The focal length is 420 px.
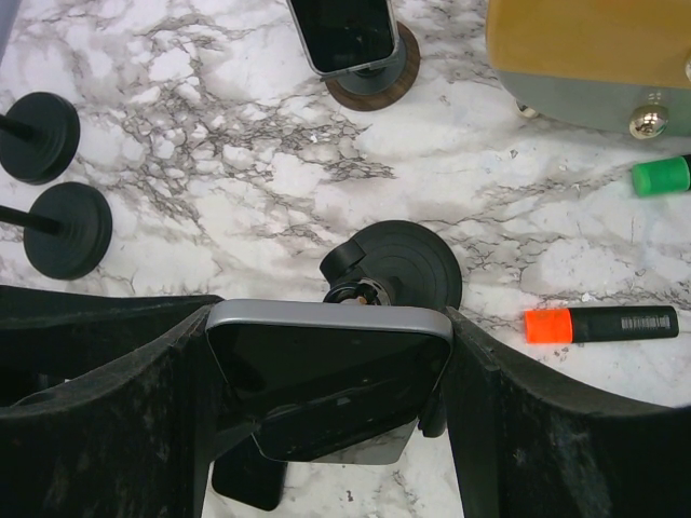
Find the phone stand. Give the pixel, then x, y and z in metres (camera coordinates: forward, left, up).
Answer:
[405, 264], at (0.361, -0.048, -0.002)

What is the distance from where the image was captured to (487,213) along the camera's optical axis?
1.192ft

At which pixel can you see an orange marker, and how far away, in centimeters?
[599,324], 31.7 centimeters

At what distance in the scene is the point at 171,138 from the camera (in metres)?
0.46

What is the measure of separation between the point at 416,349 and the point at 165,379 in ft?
0.21

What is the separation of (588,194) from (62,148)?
551 mm

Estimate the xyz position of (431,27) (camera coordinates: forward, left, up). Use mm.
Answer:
(397, -78, 222)

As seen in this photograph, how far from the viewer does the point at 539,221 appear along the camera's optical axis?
352 mm

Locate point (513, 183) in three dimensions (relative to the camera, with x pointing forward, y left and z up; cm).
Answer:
(36.1, -14.1, 6.7)

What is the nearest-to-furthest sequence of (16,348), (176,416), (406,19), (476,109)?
(176,416), (16,348), (476,109), (406,19)

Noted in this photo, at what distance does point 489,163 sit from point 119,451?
35.7 centimetres

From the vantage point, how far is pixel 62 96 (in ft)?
1.67

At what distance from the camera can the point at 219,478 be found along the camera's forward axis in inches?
15.42

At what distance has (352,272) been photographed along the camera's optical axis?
0.22 meters

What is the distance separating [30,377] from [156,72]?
408 mm

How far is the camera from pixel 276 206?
416 mm

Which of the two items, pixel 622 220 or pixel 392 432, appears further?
pixel 622 220

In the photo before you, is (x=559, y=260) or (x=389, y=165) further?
(x=389, y=165)

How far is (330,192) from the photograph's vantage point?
403mm
